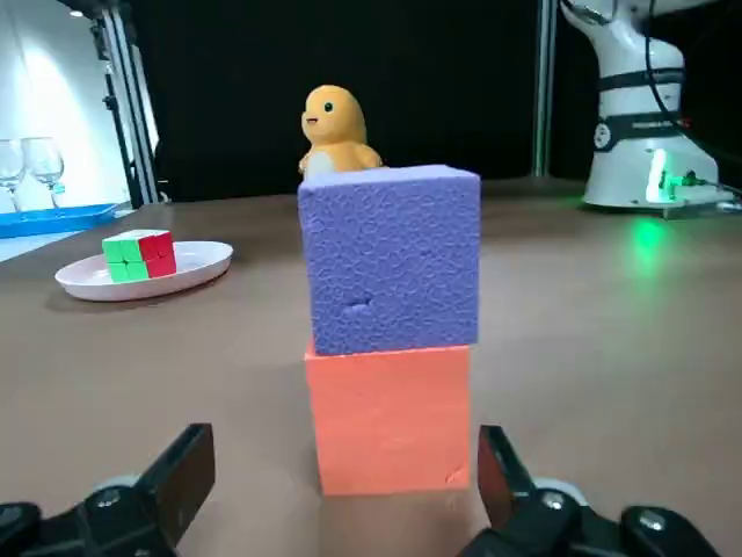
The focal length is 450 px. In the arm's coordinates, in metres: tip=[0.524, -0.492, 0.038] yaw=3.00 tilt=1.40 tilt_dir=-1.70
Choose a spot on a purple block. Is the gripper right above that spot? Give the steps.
Purple block: at (390, 258)
Going straight down, the gripper lands at: (359, 523)
Offset right in the image ≈ 0.018 m
Offset up in the image ≈ 0.014 m
Image right, in the arm's axes = (cos(yaw), sin(yaw)) = (cos(3.00), sin(3.00)) = (-0.990, 0.141)
Image up, in the arm's axes = (-sin(yaw), cos(yaw)) = (-0.141, -0.990)
Move = offset right · image right + offset up · image up = 0.018 · (-0.990, 0.141) + 0.014 · (-0.141, -0.990) = (-0.020, -0.011) m
Goal = tip + move = (0.524, -0.492) + (-0.020, -0.011) = (0.504, -0.503) m
Distance to move = √((-0.020)² + (-0.011)²) = 0.023 m
Lined up (within 0.02 m)? 0.023 ≥ 0.02, so no
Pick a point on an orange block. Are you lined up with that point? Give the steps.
Orange block: at (388, 418)
Going straight down, the gripper lands at: (359, 523)
Offset right in the image ≈ 0.014 m
Offset up in the image ≈ 0.014 m
Image right, in the arm's axes = (cos(yaw), sin(yaw)) = (cos(3.00), sin(3.00)) = (-0.990, 0.141)
Image up, in the arm's axes = (-sin(yaw), cos(yaw)) = (-0.141, -0.990)
Move = offset right · image right + offset up · image up = 0.014 · (-0.990, 0.141) + 0.014 · (-0.141, -0.990) = (-0.016, -0.012) m
Goal = tip + move = (0.524, -0.492) + (-0.016, -0.012) = (0.508, -0.504) m
Distance to move = √((-0.016)² + (-0.012)²) = 0.02000 m
Lined up (within 0.02 m)? 0.02000 ≥ 0.02, so no
